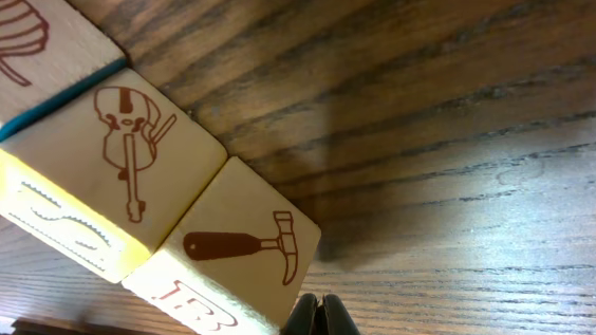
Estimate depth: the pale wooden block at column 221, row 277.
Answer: The pale wooden block at column 221, row 277 sits about 7.1 cm away.
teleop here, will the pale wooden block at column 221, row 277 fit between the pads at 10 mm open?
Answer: No
